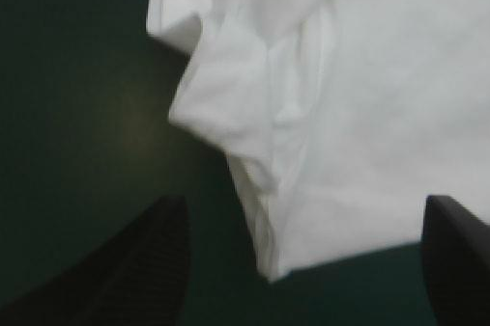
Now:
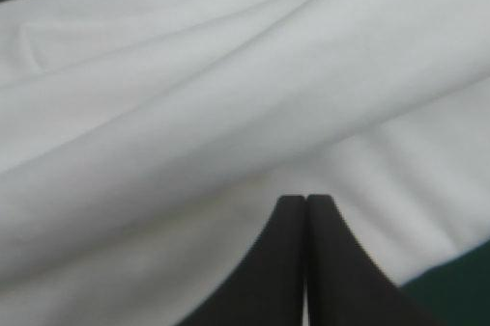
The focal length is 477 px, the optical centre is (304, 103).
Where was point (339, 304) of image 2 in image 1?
on the gripper
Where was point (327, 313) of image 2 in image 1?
on the gripper
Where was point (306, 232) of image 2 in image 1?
on the gripper
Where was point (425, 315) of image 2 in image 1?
on the gripper
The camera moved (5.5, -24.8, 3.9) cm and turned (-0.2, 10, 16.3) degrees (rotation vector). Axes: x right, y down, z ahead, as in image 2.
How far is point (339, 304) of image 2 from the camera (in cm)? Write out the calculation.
Match in image 1: it moves with the camera, so can't triangulate
Depth by eye: about 7.2 cm
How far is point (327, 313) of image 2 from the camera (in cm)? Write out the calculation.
Match in image 1: it moves with the camera, so can't triangulate
Depth by eye: about 6.9 cm
